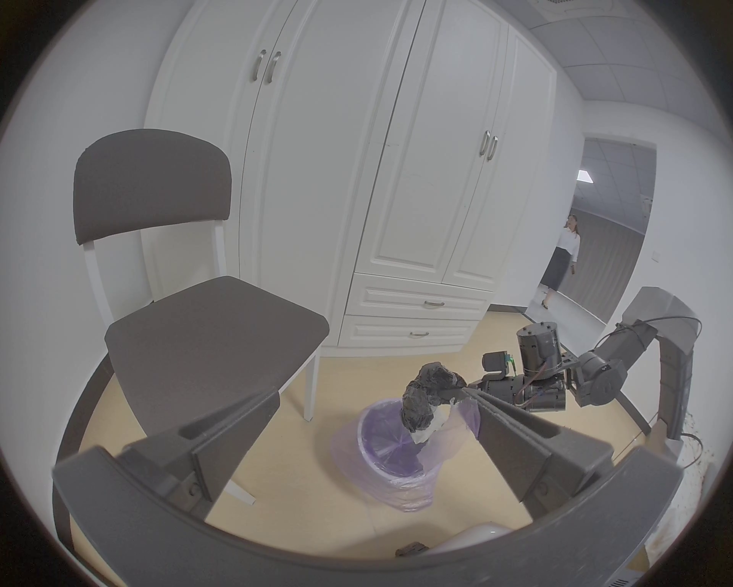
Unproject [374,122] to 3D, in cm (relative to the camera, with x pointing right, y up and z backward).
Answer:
(2.6, 51.6, -48.0)

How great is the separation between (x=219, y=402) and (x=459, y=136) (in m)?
0.94

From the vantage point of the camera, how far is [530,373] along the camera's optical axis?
0.20 m

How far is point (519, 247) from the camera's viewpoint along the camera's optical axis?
159.4 cm

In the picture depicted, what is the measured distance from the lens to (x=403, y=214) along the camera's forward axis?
65.3 centimetres

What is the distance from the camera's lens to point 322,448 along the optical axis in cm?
53.4

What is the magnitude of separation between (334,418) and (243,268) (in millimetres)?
616

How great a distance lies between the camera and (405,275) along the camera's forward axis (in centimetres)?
77.6

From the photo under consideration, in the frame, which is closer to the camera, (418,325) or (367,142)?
(367,142)

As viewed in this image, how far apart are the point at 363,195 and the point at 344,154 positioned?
0.14 meters

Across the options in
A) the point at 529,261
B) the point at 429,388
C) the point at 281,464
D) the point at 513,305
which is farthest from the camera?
the point at 513,305

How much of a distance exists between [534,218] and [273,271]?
221.1cm

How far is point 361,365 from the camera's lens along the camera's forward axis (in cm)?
91.1

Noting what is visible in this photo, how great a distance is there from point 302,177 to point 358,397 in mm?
813

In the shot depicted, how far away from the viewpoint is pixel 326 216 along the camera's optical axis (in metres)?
0.60

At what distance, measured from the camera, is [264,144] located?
440 millimetres

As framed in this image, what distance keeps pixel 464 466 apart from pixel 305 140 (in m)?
1.20

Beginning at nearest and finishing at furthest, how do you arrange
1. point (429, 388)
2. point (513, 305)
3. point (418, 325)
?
point (429, 388)
point (418, 325)
point (513, 305)

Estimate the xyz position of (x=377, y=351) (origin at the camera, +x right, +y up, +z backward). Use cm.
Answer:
(5.9, -28.2, -96.1)

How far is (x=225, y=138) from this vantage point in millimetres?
396

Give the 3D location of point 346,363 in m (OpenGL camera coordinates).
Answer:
(-0.093, -0.324, -0.903)

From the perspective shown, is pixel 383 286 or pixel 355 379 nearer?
pixel 383 286
